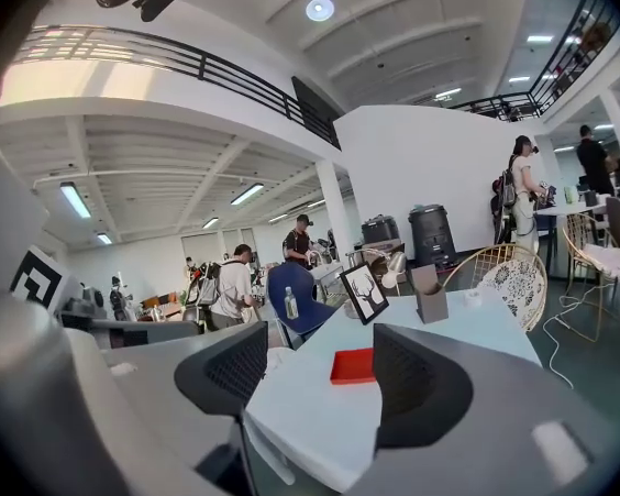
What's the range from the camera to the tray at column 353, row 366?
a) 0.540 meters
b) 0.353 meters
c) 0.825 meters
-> b
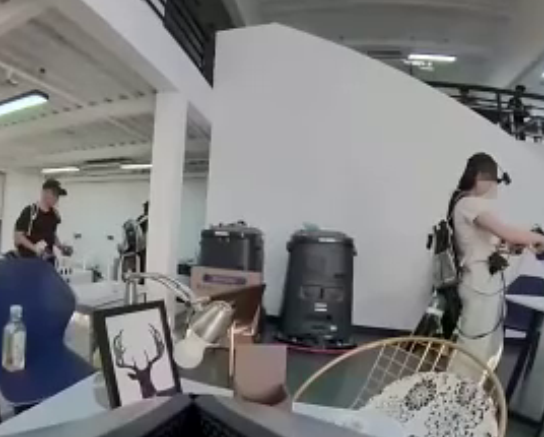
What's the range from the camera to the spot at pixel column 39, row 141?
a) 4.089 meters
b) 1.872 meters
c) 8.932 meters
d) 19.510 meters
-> a
